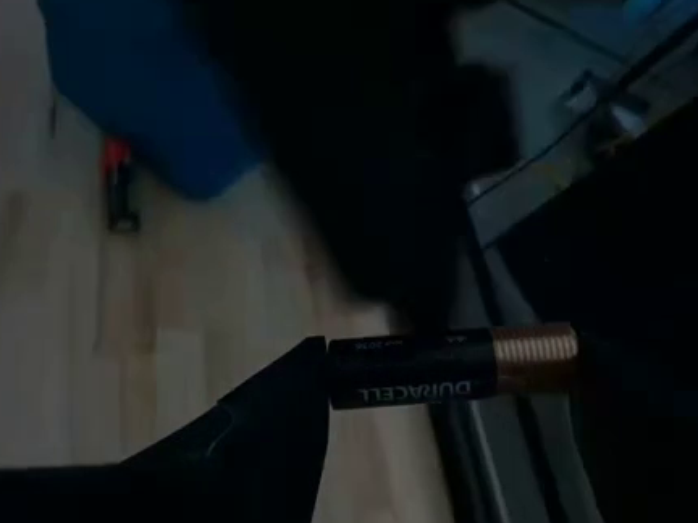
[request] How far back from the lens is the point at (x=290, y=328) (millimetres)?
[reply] 297 millimetres
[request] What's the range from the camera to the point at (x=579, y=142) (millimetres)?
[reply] 2390 millimetres
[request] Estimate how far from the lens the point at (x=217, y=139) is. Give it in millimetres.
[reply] 262 millimetres
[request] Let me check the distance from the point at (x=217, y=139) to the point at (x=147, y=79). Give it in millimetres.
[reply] 40 millimetres
